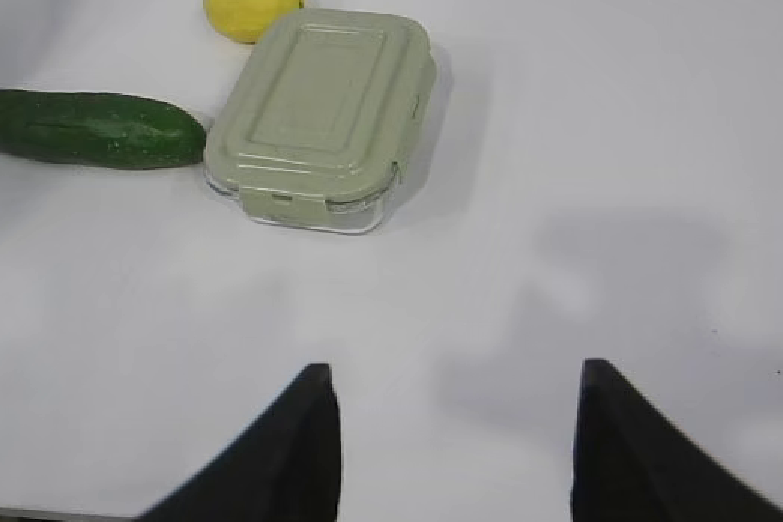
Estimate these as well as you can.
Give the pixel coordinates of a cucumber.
column 87, row 128
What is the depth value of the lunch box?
~403 mm
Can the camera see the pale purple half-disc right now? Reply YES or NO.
NO
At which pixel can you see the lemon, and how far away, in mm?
column 253, row 3, 496 mm
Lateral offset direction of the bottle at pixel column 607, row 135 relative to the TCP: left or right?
not in frame
